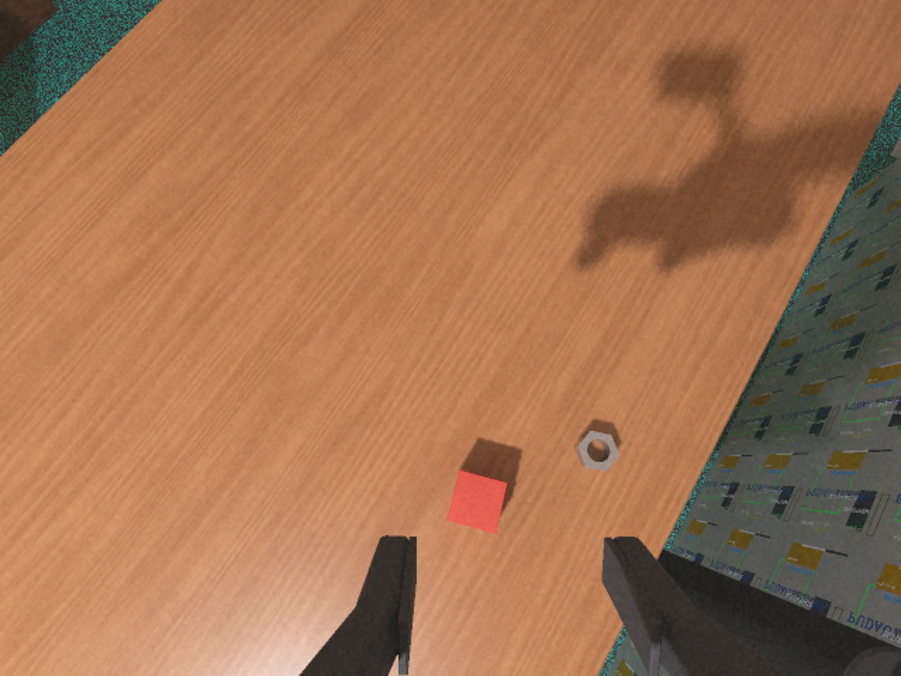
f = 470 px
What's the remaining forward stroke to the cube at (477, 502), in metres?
0.225
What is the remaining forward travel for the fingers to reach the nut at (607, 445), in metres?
0.265
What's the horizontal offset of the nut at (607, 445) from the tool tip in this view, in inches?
right by 4.9
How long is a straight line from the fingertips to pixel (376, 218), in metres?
0.418
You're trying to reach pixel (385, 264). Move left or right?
left
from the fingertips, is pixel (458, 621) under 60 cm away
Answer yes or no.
Yes
